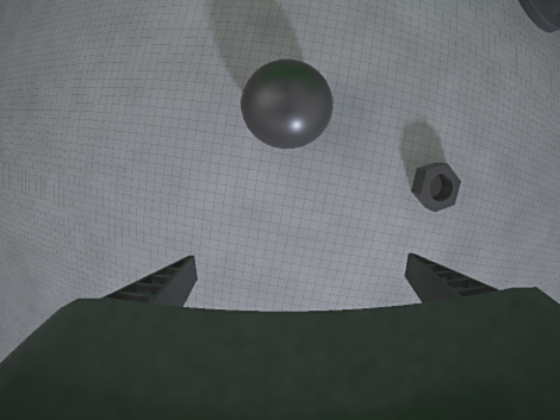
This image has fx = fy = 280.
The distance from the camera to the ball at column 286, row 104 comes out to 162 millimetres.
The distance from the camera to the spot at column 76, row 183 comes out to 245 millimetres.
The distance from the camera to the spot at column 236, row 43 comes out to 214 millimetres.
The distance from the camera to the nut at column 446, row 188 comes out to 225 millimetres.
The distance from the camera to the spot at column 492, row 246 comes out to 245 millimetres.
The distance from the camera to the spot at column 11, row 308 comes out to 295 millimetres.
